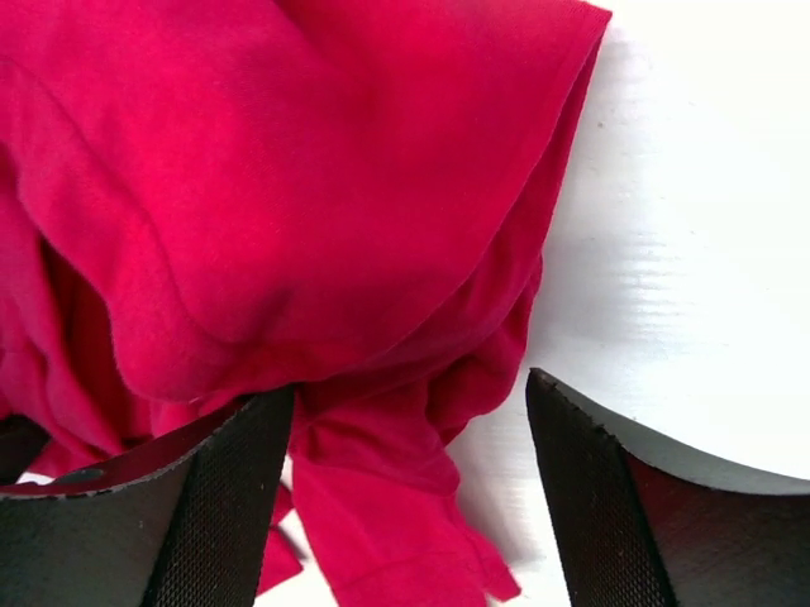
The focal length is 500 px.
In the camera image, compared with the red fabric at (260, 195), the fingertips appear lower.
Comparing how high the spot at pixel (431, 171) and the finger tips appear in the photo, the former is higher.
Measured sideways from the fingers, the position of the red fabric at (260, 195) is 32 mm left.
